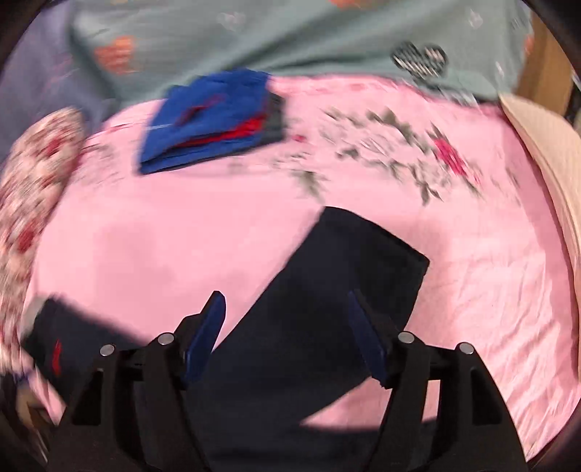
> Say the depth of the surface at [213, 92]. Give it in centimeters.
27.4 cm or so.
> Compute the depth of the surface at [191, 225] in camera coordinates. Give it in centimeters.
Looks like 25.8 cm.
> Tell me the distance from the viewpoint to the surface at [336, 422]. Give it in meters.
Estimated at 0.140 m.
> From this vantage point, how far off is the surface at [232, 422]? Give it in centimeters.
It's 14.1 cm away.
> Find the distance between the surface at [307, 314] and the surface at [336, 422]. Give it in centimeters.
roughly 10.6 cm
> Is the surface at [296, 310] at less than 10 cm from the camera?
no
